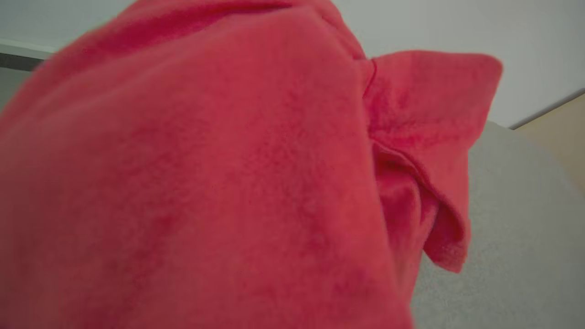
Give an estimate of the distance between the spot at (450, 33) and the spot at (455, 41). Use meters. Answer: 0.026 m.
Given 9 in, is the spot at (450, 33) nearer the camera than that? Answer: No.
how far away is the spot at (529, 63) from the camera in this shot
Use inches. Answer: 18.6 in.
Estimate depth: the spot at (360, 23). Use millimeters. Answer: 408 mm.
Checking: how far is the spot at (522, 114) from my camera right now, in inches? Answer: 24.3 in.
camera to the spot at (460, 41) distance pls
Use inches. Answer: 17.3 in.
